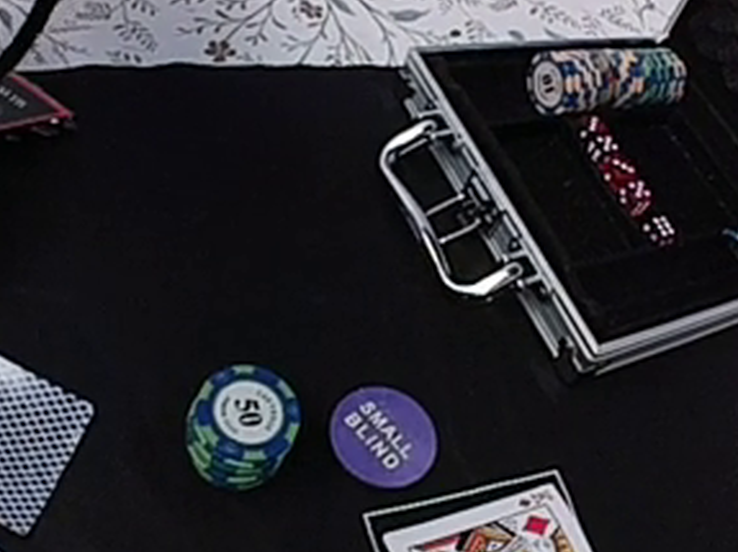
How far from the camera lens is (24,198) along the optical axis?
1.265 feet

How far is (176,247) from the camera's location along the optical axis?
39.5 centimetres

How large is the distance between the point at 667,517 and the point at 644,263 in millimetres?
139

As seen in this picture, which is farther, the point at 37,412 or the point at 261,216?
the point at 261,216

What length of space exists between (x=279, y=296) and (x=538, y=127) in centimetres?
19.8

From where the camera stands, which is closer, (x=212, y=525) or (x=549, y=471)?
(x=212, y=525)

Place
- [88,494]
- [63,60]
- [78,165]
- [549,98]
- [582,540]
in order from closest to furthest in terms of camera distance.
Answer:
[88,494], [582,540], [78,165], [63,60], [549,98]

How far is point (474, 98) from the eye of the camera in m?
0.489

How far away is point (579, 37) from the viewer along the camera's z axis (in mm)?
599

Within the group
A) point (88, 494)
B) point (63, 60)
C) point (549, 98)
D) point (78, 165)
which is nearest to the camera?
point (88, 494)

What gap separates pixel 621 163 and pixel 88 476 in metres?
0.337

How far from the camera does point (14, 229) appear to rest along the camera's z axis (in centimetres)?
37.4

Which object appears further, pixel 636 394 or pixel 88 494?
pixel 636 394

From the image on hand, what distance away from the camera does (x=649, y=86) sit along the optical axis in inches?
20.65

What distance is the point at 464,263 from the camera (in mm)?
435

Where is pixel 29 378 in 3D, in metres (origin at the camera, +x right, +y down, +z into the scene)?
(-0.135, 0.041, 0.331)

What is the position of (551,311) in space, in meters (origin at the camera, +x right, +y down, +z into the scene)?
(0.087, 0.017, 0.414)

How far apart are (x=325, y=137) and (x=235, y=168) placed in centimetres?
5.7

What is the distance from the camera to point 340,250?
16.59 inches

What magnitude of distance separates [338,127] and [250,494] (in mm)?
215

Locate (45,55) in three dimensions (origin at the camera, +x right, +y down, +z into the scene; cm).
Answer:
(-17.6, -11.9, 44.2)

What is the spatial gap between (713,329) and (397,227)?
7.26 inches

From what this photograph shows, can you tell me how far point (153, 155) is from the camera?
422mm
